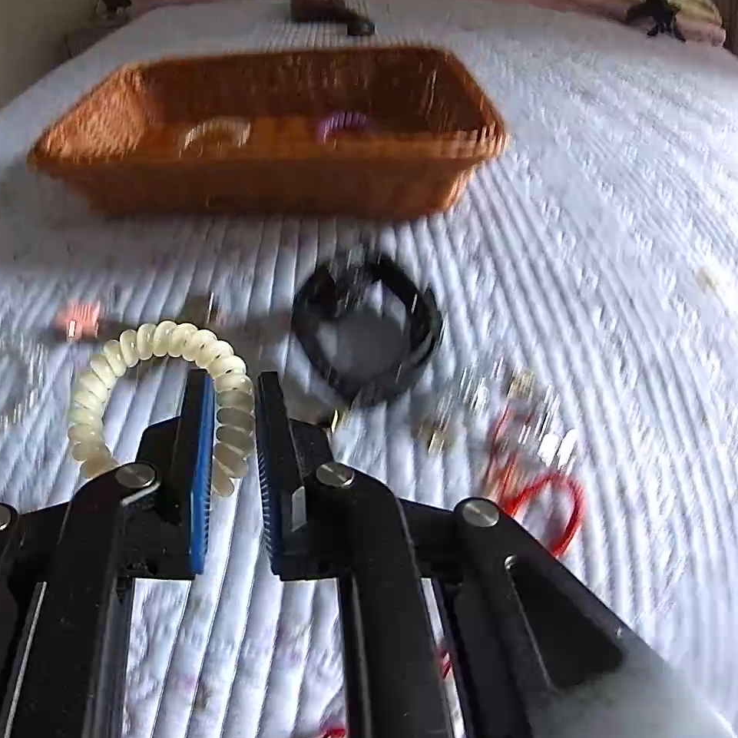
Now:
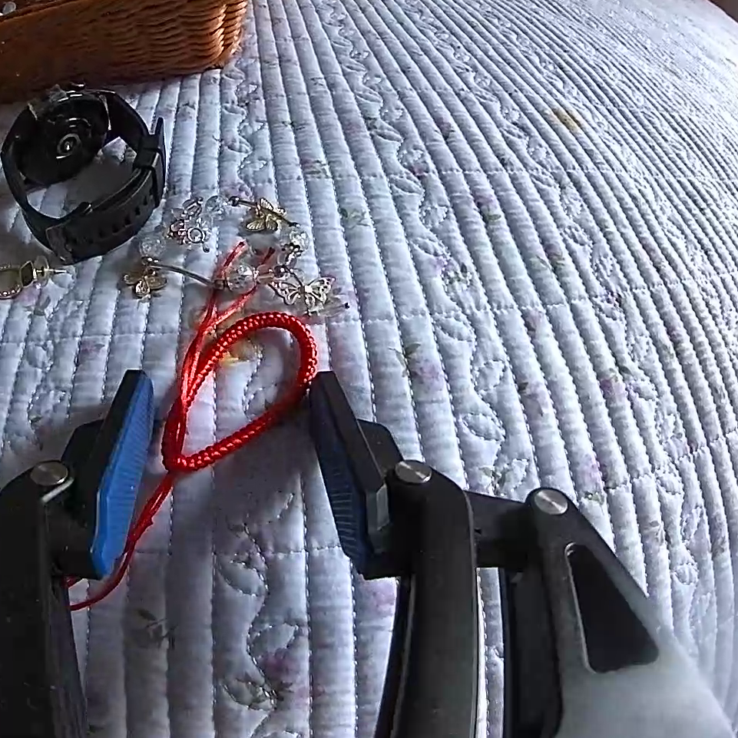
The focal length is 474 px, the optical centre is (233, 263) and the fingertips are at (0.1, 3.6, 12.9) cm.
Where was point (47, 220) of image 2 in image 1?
[343, 375]
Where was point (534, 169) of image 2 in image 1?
[690, 335]
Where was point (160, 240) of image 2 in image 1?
[441, 399]
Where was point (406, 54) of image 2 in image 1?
[589, 213]
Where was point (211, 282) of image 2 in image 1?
[488, 441]
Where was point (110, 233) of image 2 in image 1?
[398, 388]
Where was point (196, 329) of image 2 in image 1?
[484, 484]
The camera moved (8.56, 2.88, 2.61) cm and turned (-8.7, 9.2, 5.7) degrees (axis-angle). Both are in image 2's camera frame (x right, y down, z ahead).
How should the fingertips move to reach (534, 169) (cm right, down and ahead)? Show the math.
Same point in image 1: (690, 335)
Lens distortion: too large to triangulate
Depth ~ 17.4 cm
Right of the camera ~ 13.2 cm
Down from the camera ~ -4.1 cm
From the fingertips = (right, down, depth) - fingertips = (13.2, -4.1, 17.4) - (0.1, 3.6, 12.9) = (13.1, -7.7, 4.5) cm
Between the fingers? no
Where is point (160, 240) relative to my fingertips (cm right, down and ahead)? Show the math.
Same point in image 1: (441, 399)
Lens distortion: too large to triangulate
Depth ~ 16.6 cm
Right of the camera = (x - centre x) * depth / focal length = (160 - 233) * 16.6 / 474 = -2.6 cm
Down from the camera = (y - centre y) * depth / focal length = (240 - 263) * 16.6 / 474 = -0.8 cm
From the fingertips = (right, down, depth) - fingertips = (-2.6, -0.8, 16.6) - (0.1, 3.6, 12.9) = (-2.7, -4.4, 3.7) cm
Between the fingers? no
